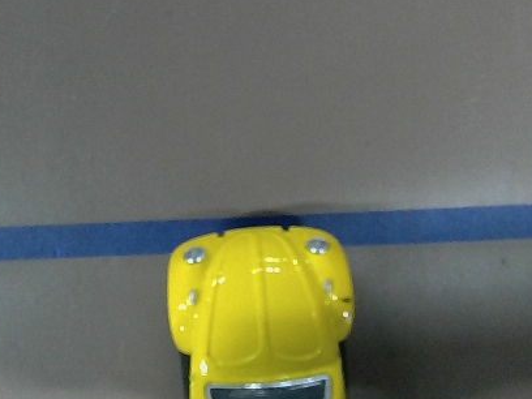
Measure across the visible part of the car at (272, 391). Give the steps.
Actual size ≈ 3.9 cm
Endpoints: (187, 393), (344, 390)
Size in pixels = √((344 - 187)² + (393 - 390)²) = 157 px
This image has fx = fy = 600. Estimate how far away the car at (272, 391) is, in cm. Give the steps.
Depth = focal length · actual size / size in pixels = 600 · 3.9 / 157 = 14.9 cm
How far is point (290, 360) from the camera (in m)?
0.15
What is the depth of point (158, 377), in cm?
18.7
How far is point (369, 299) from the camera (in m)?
0.18
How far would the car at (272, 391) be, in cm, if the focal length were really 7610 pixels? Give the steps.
Depth = focal length · actual size / size in pixels = 7610 · 3.9 / 157 = 189.0 cm
